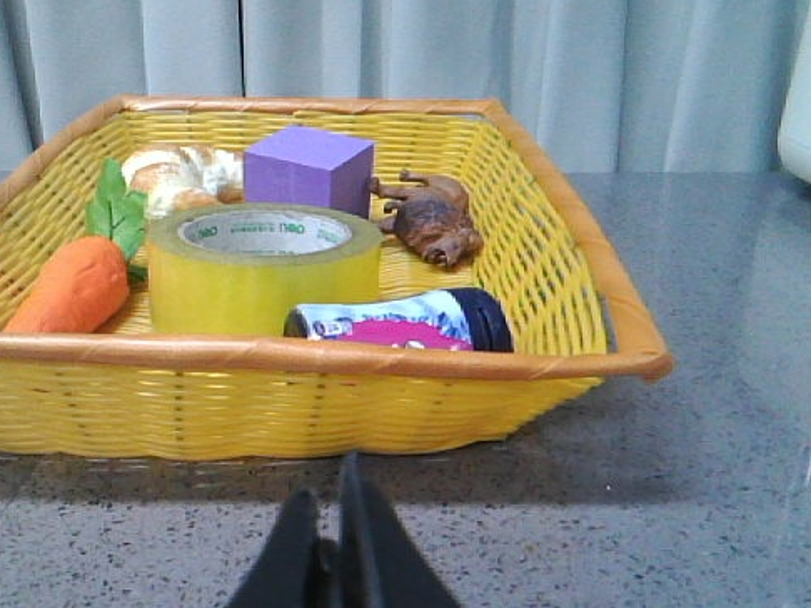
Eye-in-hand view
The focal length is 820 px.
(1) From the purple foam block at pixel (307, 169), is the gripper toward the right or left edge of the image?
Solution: Right
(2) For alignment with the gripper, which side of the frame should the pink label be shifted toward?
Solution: Left
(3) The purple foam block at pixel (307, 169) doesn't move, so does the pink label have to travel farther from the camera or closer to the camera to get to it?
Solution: Farther
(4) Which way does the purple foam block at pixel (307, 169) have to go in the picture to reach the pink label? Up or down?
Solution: Down
